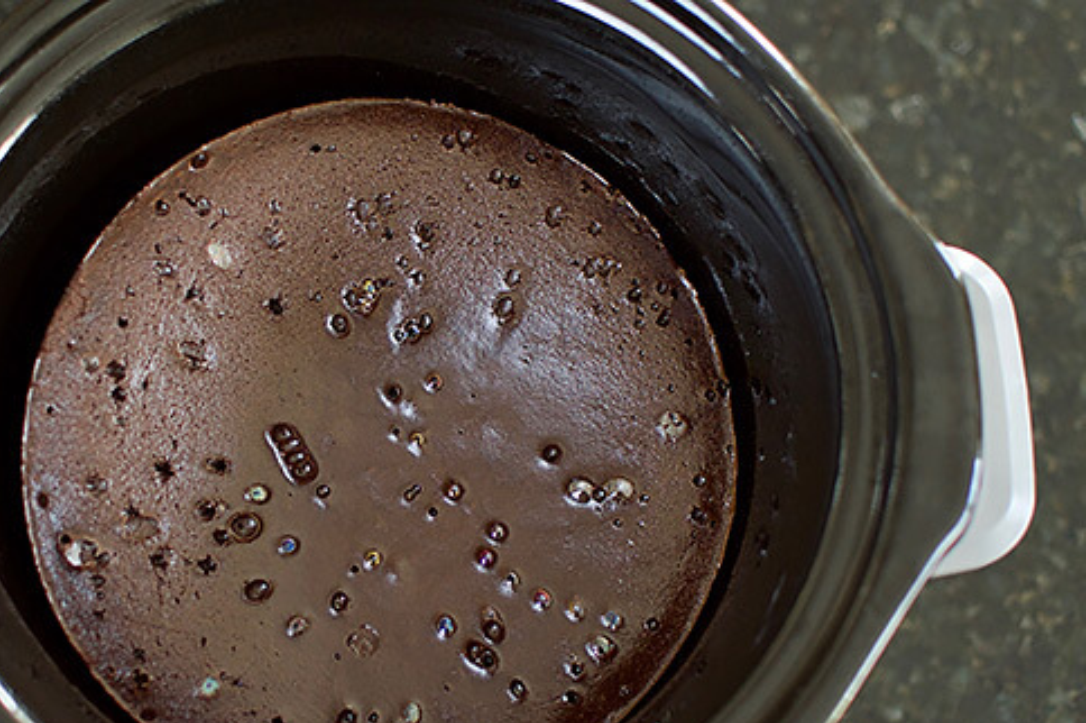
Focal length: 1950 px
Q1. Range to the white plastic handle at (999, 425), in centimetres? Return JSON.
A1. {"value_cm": 48.4}

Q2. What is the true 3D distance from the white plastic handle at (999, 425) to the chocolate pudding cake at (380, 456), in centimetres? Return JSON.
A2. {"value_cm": 16.4}

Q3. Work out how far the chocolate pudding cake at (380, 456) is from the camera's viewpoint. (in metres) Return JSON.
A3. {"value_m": 0.538}

